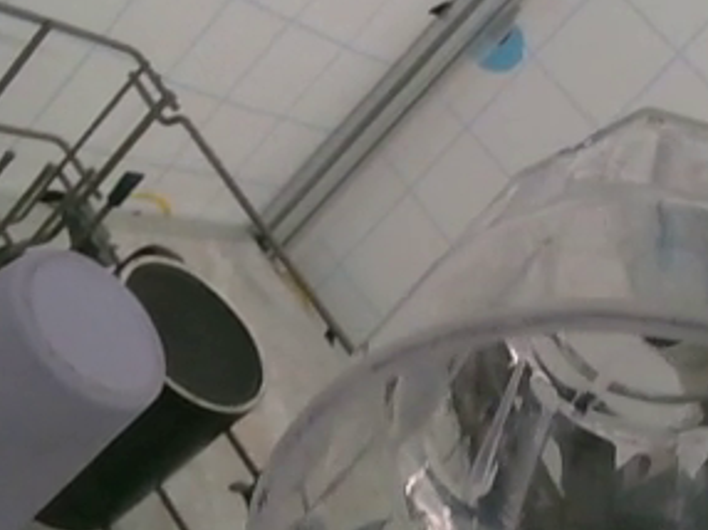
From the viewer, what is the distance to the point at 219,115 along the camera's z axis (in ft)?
2.506

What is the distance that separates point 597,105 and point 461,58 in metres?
0.130

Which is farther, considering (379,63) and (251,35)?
(379,63)

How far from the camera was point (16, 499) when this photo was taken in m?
0.316

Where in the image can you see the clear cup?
(627, 481)

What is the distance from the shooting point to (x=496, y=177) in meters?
0.837

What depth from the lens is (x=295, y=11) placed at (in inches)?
28.29

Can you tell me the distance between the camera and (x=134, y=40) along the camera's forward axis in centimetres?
64.6

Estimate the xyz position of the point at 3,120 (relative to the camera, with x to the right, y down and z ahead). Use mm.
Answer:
(-222, -92, 633)

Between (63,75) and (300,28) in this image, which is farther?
(300,28)

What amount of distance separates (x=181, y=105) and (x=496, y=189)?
0.912ft

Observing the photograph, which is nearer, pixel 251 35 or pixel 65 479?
pixel 65 479

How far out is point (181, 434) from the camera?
394 millimetres

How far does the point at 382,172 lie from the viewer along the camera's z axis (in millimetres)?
892

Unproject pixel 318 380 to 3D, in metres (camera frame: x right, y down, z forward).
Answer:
(-0.027, 0.090, 0.765)

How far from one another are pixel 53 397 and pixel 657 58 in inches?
24.25

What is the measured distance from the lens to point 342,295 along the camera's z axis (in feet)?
2.981

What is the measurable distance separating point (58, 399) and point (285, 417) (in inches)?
15.92
